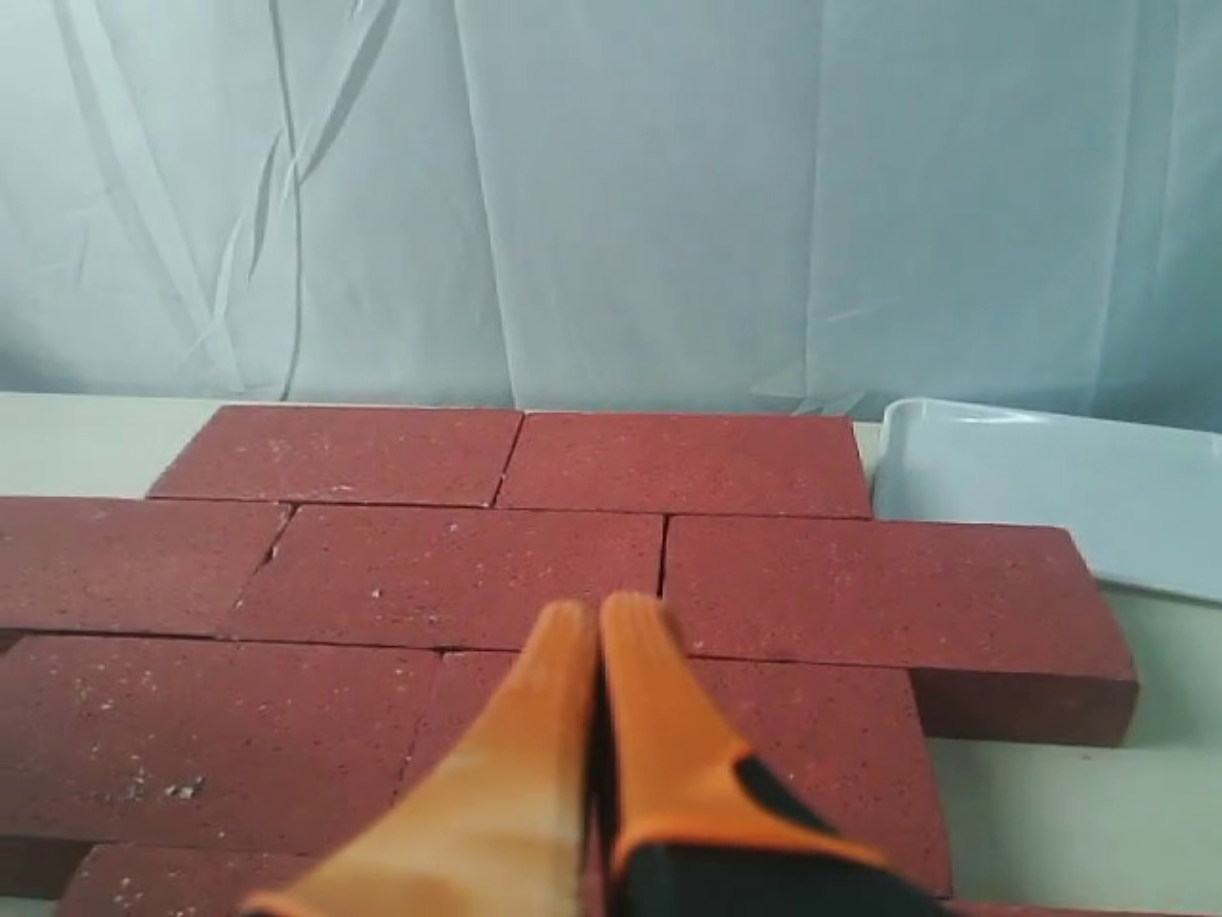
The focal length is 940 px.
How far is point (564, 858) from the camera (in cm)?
6.5
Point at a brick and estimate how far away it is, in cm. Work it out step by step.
Pixel: (625, 463)
Edge pixels: (513, 459), (860, 467)
Size in the image = sqrt((860 - 513)**2 + (467 - 459)**2) = 347 px
True size ~ 23.4 cm
Depth = focal length * true size / size in the image = 940 * 23.4 / 347 = 63.4 cm
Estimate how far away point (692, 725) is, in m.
0.086
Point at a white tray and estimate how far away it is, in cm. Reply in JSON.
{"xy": [1135, 488], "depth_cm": 67.1}
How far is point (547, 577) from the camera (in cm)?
54.4
